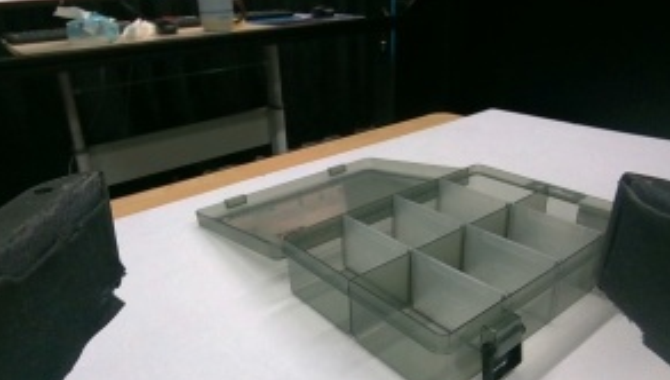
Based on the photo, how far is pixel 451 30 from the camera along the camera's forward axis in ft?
4.635

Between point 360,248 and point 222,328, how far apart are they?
10.0cm

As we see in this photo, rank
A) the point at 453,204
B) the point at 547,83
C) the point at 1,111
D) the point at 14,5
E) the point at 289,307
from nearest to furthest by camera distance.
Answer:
the point at 289,307 < the point at 453,204 < the point at 547,83 < the point at 14,5 < the point at 1,111

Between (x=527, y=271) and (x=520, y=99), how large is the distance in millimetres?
1146

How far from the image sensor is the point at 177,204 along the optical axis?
0.483 metres

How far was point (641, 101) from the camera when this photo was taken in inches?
41.29

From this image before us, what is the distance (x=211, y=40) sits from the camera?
1.178m

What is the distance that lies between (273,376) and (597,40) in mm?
1135

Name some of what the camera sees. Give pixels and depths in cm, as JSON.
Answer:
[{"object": "box", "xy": [421, 266], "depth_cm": 28.3}]

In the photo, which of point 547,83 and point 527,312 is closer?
point 527,312

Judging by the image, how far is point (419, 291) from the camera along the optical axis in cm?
28.9

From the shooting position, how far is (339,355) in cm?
26.8

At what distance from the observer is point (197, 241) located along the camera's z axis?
405 mm

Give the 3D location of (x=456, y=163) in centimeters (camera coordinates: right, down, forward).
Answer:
(13.8, -3.0, 57.3)

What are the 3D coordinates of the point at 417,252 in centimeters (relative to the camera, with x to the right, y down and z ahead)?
(4.7, 3.6, 28.2)

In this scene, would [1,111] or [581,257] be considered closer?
[581,257]

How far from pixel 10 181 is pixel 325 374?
6.166ft

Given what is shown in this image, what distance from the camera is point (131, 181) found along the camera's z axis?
5.606 feet
